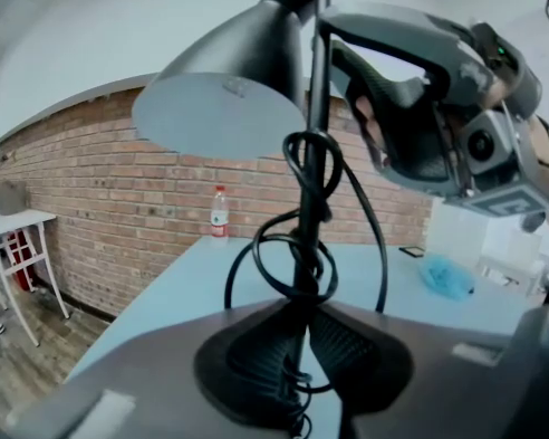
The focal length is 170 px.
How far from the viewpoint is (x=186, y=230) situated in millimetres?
752

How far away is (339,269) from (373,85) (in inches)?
20.87

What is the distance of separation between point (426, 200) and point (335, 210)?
0.60 m

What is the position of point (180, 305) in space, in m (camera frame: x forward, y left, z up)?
(0.314, 0.202, -0.179)

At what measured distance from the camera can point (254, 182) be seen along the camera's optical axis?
71.6 cm

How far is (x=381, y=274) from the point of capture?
0.49 metres

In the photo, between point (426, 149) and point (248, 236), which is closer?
point (426, 149)

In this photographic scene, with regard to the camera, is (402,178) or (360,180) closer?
(402,178)

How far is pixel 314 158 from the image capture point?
9.1cm

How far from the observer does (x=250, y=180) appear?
713 millimetres

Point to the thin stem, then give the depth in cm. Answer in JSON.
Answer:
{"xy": [315, 217], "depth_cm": 9.3}

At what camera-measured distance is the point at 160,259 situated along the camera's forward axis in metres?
0.78

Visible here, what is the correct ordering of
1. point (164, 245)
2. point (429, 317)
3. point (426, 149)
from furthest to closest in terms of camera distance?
point (164, 245) > point (429, 317) > point (426, 149)

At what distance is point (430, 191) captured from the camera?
0.327 ft

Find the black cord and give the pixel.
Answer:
(270, 256)

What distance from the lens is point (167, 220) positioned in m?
0.74

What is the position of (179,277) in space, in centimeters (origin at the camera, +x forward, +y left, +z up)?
(41.1, 25.6, -15.3)

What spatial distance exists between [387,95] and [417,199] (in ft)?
3.22

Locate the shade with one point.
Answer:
(220, 105)

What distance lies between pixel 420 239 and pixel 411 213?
0.20 metres
